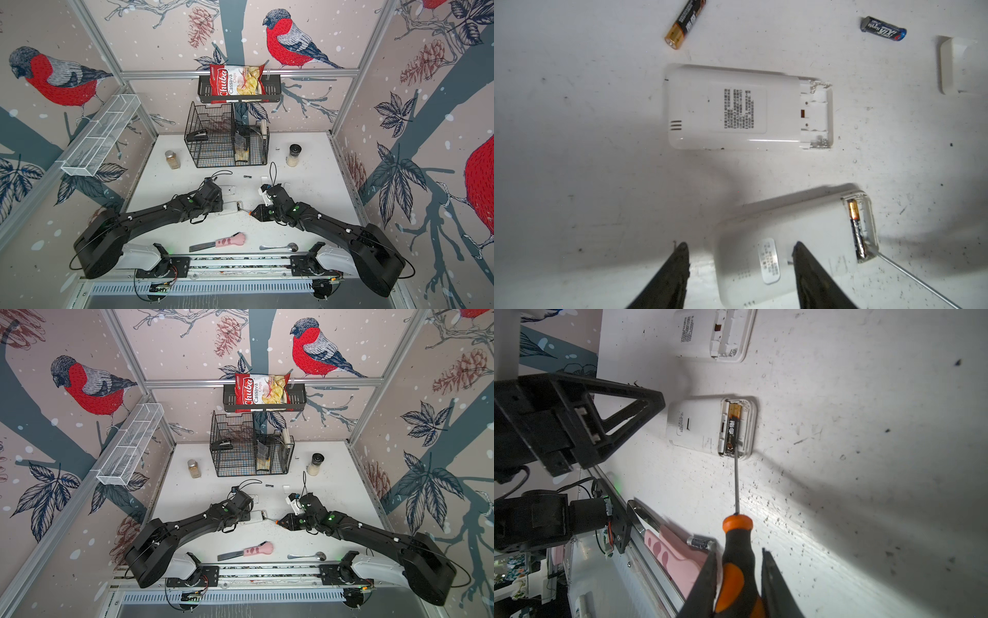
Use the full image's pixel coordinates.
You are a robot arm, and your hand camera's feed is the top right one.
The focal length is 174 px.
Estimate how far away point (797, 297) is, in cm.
14.0
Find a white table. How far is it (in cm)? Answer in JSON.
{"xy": [574, 133], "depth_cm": 11.6}
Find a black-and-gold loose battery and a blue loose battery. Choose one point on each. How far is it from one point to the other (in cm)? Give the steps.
Black-and-gold loose battery: pixel (684, 24), depth ≈ 12.3 cm
Blue loose battery: pixel (884, 27), depth ≈ 15.7 cm
Offset across the image ≈ 17.1 cm
Depth offset = 15.7 − 12.3 = 3.4 cm
Distance = √(offset across the image² + depth offset²) = √(17.1² + 3.4²) = 17.4 cm
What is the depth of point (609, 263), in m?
0.12
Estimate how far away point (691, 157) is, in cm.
12.9
